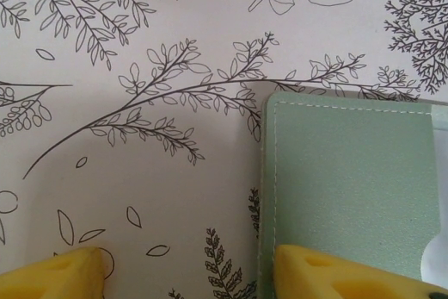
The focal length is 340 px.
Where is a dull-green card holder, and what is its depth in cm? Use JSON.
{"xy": [350, 178], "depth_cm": 10.2}
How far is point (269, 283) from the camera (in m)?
0.091
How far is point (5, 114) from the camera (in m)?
0.097
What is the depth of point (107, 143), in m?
0.100
